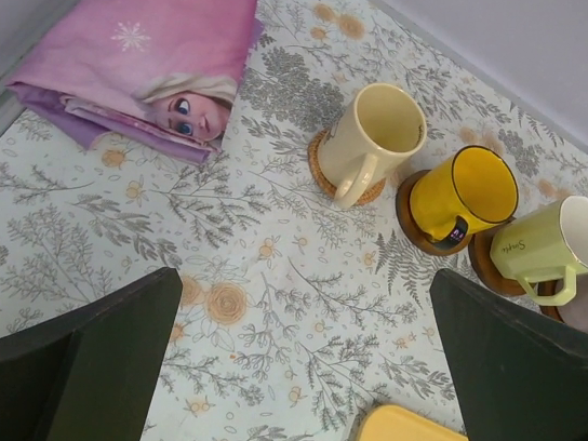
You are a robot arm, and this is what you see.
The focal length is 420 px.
In the comparison between the point at (400, 422) and the point at (450, 343), the closer to the camera is the point at (450, 343).
The camera sees the point at (35, 89) at a depth of 15.2in.
From where the picture was taken, the point at (185, 42) is about 17.0in away.
distance from the point at (400, 422) to the point at (397, 286) is roughly 5.4in
The point at (397, 286) sits 18.2in from the camera.
Looking through the camera, the point at (164, 64) is about 16.6in away.
The depth of the point at (127, 26) is 16.2in.
